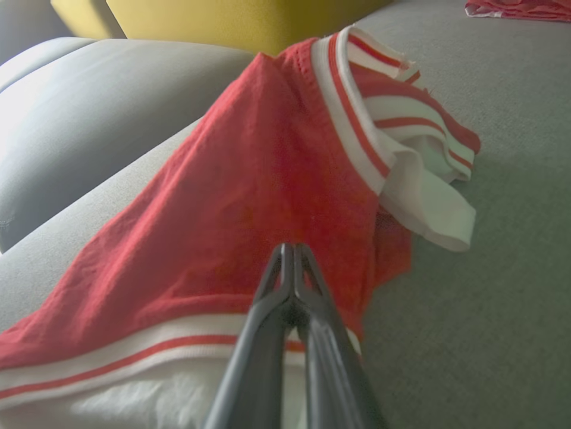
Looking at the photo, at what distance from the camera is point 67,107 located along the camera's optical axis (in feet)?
1.87

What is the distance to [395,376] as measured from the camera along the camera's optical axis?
11.3 centimetres

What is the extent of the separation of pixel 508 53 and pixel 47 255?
0.43 meters

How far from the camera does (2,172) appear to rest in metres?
0.47

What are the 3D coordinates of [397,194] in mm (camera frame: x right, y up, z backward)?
(45, 8, -117)

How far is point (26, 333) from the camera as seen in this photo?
0.12 meters

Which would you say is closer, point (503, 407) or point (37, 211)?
point (503, 407)

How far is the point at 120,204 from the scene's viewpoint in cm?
24.7

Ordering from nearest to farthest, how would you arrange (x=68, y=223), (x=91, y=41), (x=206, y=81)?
(x=68, y=223)
(x=206, y=81)
(x=91, y=41)

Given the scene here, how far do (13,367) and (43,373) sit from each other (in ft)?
0.05

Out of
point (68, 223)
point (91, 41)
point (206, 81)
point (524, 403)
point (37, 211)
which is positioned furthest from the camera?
point (91, 41)

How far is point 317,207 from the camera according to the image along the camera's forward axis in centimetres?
12.2

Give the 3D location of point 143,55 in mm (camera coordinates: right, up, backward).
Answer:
(-339, 380, -706)

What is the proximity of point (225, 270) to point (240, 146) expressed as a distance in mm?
52

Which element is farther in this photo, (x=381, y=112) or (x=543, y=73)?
(x=543, y=73)

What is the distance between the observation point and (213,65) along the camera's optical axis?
0.55 meters

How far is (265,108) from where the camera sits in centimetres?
12.4

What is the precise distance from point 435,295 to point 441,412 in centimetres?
4.7

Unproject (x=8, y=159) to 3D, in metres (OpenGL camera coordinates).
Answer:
(-0.479, 0.096, -0.495)

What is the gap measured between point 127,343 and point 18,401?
0.161 ft

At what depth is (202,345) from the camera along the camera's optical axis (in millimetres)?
102

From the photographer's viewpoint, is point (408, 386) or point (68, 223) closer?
point (408, 386)

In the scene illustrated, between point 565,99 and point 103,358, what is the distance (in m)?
0.31
